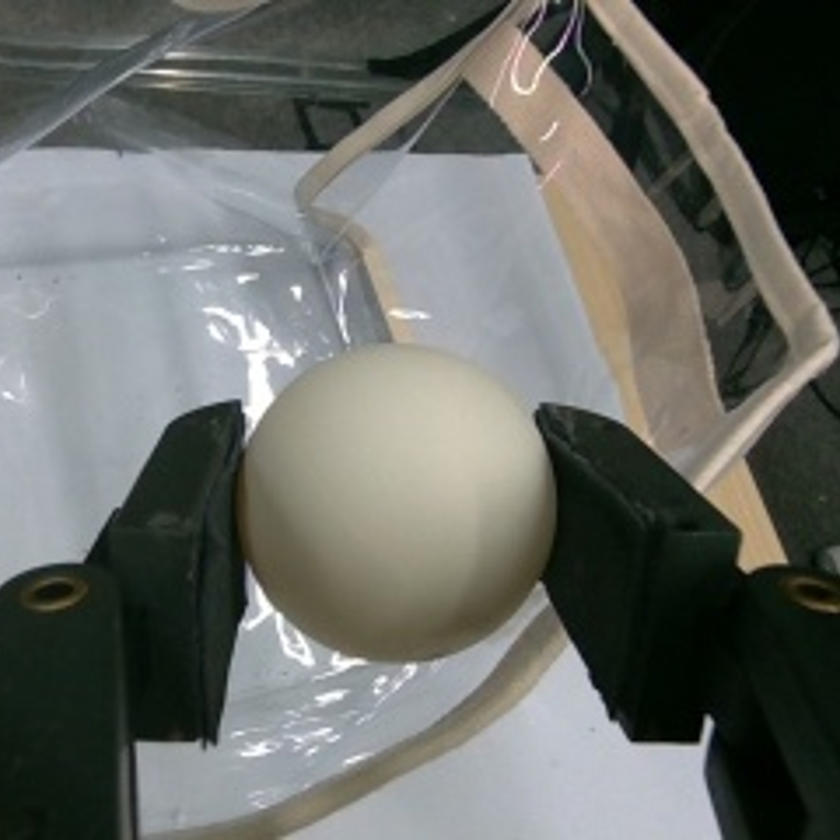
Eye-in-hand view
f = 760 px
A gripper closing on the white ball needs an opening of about 3.6cm.
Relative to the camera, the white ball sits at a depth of 8.2cm.
